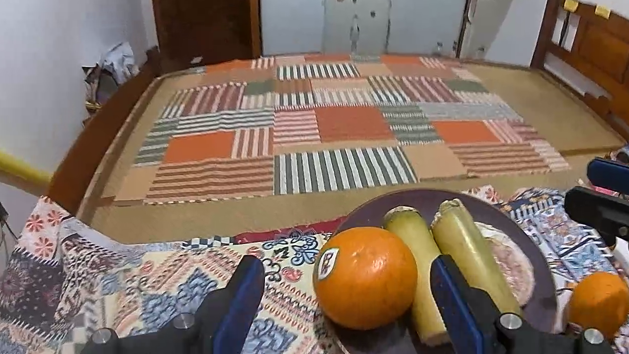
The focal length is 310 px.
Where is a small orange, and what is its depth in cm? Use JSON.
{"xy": [600, 291], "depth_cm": 17.3}
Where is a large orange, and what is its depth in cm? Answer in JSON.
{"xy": [366, 270], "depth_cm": 16.9}
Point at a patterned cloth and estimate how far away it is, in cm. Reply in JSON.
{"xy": [274, 124], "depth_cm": 75.6}
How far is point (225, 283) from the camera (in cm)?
23.1
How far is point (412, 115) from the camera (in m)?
0.83
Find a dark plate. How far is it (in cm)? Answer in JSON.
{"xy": [391, 353], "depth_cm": 18.1}
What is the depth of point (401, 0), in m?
1.79
